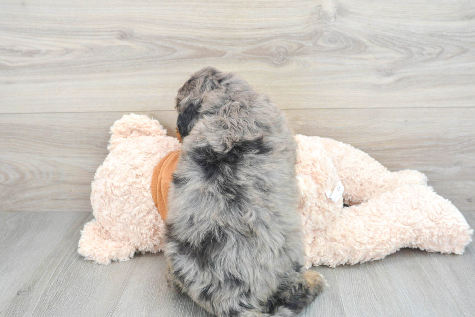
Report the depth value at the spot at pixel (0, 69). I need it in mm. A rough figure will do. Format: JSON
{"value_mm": 762}
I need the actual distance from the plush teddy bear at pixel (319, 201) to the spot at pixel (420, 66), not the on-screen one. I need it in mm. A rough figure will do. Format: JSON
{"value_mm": 277}
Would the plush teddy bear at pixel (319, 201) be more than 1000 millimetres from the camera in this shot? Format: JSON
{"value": false}
